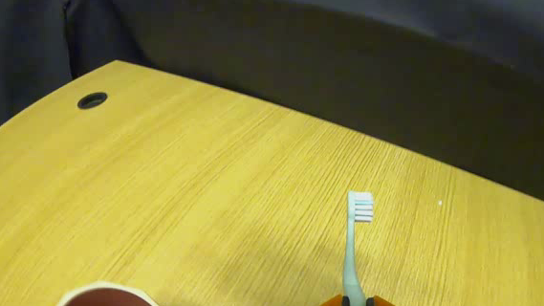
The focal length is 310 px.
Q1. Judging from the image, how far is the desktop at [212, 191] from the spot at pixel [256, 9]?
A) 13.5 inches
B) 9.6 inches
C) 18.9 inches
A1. B

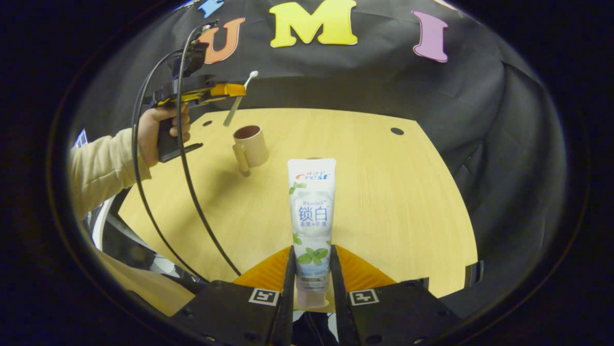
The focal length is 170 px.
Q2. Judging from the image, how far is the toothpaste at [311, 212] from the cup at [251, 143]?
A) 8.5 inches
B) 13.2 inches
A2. B

